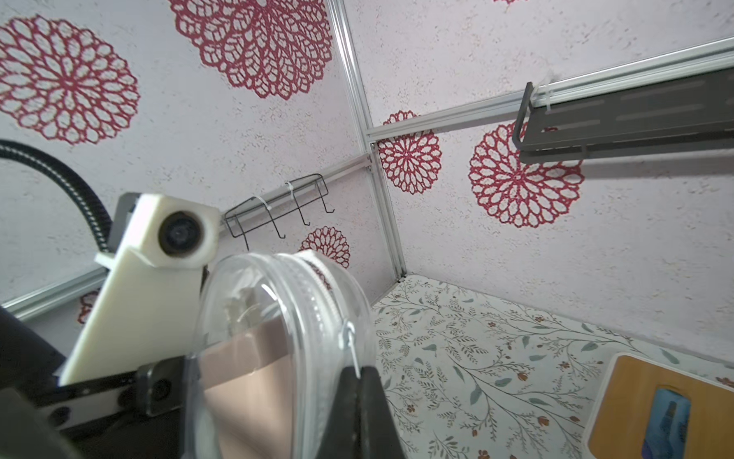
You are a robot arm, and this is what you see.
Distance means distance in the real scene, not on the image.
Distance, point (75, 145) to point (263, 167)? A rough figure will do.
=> 12 inches
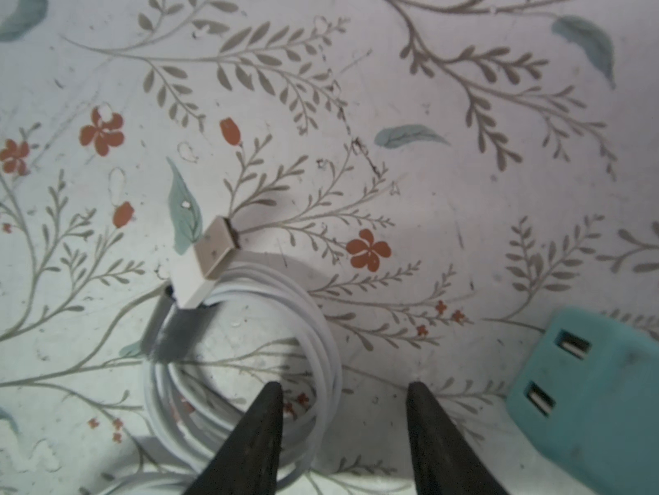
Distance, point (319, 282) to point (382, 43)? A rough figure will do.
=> 3 inches
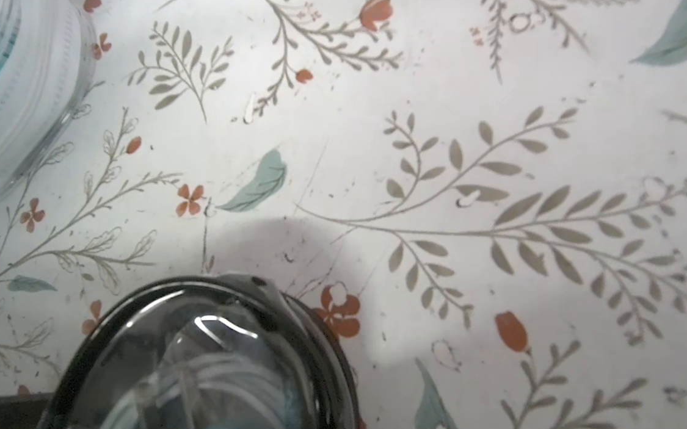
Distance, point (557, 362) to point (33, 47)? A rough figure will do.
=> 8 inches
